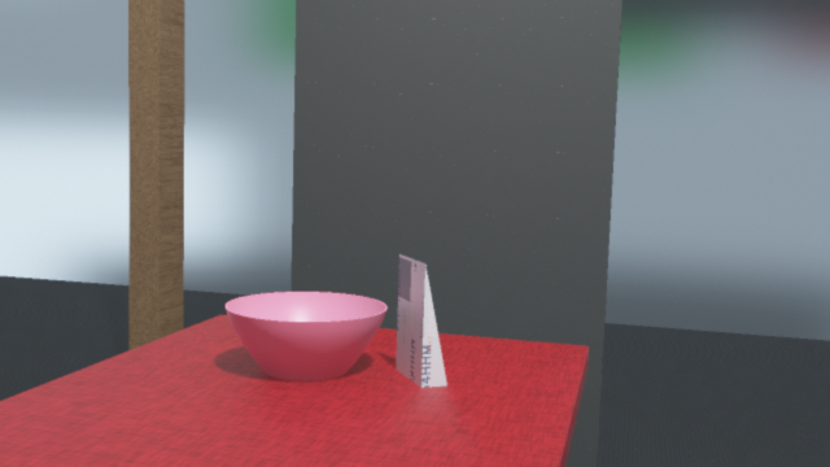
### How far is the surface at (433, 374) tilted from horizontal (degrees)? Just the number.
90

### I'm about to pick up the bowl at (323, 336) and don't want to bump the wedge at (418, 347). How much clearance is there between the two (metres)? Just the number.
0.013

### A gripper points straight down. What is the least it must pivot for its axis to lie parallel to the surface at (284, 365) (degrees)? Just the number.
36

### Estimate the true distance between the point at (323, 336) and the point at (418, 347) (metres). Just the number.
0.101

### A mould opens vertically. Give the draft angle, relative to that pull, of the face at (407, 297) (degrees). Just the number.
0

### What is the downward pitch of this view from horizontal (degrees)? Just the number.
6

